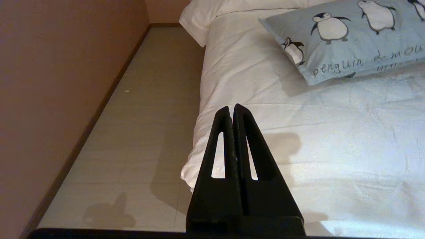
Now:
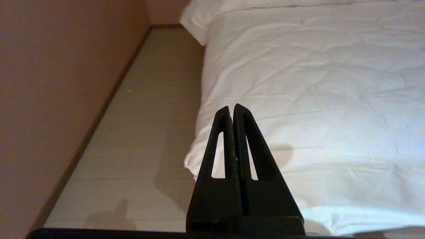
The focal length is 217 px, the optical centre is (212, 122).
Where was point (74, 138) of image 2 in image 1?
[69, 140]
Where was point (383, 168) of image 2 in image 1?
[392, 186]
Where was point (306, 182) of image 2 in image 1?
[310, 200]
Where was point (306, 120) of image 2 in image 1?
[311, 132]
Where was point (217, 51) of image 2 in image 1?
[218, 55]
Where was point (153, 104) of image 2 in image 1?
[150, 106]
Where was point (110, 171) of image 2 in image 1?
[105, 174]
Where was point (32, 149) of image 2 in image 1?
[24, 152]
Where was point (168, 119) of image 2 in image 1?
[166, 121]
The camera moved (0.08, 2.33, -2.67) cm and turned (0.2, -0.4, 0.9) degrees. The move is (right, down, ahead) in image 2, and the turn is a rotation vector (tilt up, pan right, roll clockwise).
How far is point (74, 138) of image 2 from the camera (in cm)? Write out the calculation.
Match in image 1: (69, 140)
Lens distortion: small
With the camera's turn undone = (69, 140) rotated by (-0.2, 0.4, -0.9) degrees = (71, 143)
Shift in y = 143 - 138 = 5 px, too small to triangulate
Depth ≈ 110.0 cm
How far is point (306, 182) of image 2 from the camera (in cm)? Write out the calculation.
Match in image 1: (310, 200)
Lens distortion: small
With the camera's turn undone = (310, 200) rotated by (-0.2, 0.4, -0.9) degrees = (313, 200)
Shift in y = 200 - 182 = 18 px
Pixels from centre = 200 - 122 = 78 px
Depth = (focal length * move down - pixels from centre * move ahead) / shift = (217 * 2.33 - 78 * (-2.67)) / 18 = (505.61 - (-208.26)) / 18 = 713.87 / 18 = 39.7 cm
